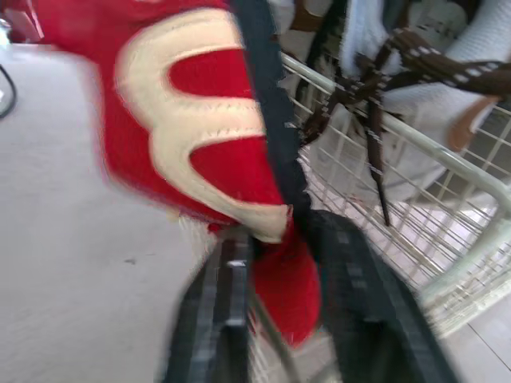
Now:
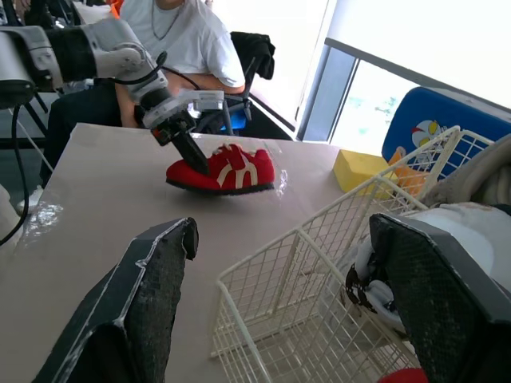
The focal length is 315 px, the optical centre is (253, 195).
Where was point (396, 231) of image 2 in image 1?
on the gripper
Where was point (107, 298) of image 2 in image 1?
on the gripper
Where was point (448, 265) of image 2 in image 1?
on the gripper
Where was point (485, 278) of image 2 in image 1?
on the gripper
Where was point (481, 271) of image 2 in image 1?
on the gripper
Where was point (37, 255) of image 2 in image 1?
out of view
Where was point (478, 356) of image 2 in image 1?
on the gripper
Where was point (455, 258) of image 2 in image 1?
on the gripper
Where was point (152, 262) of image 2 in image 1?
on the gripper
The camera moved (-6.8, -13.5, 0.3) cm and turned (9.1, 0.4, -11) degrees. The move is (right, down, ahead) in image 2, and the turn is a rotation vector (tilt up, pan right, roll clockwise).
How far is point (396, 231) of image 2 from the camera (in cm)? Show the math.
Match in image 1: it moves with the camera, so can't triangulate
Estimated depth ~ 8.9 cm
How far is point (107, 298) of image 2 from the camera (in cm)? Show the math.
Match in image 1: it moves with the camera, so can't triangulate
Estimated depth ~ 6.2 cm
